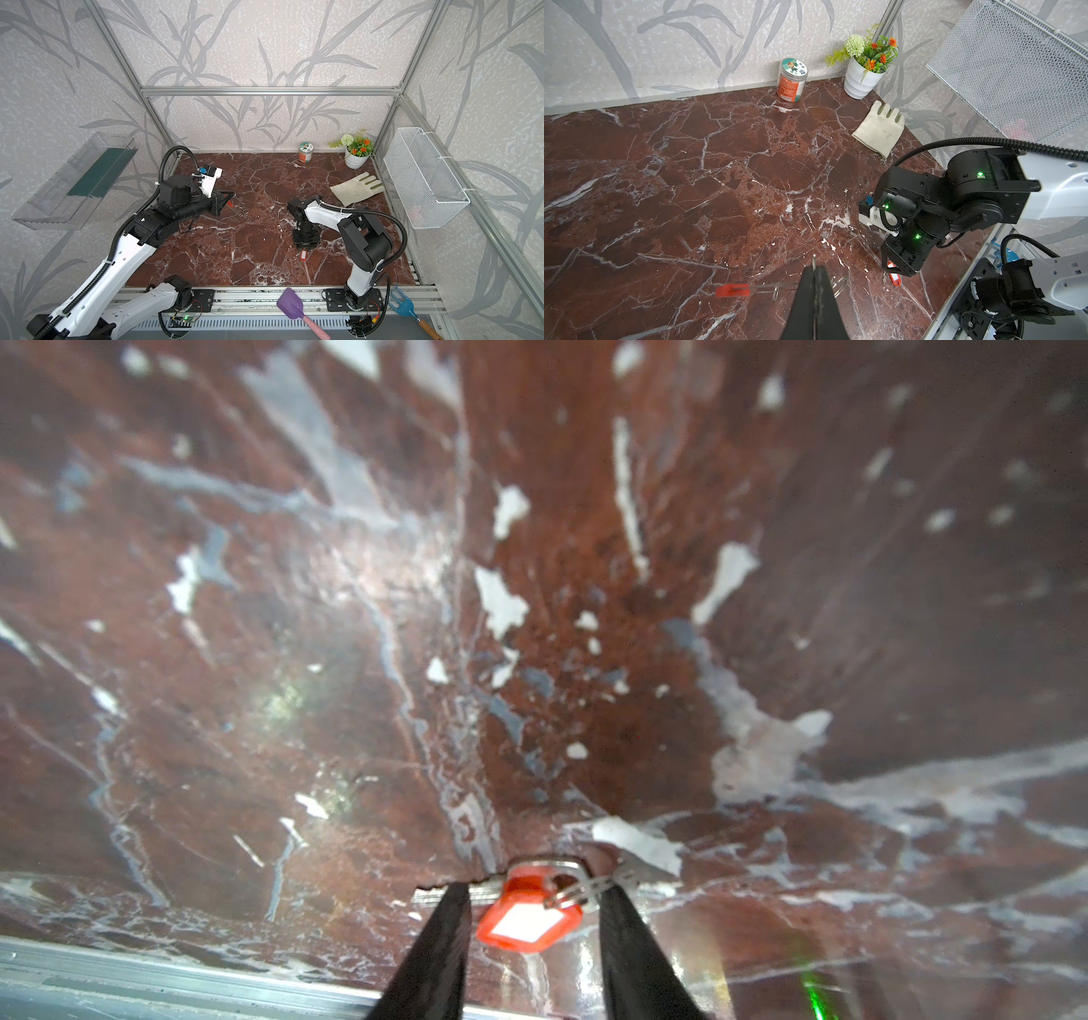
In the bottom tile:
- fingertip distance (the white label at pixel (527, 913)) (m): 0.008
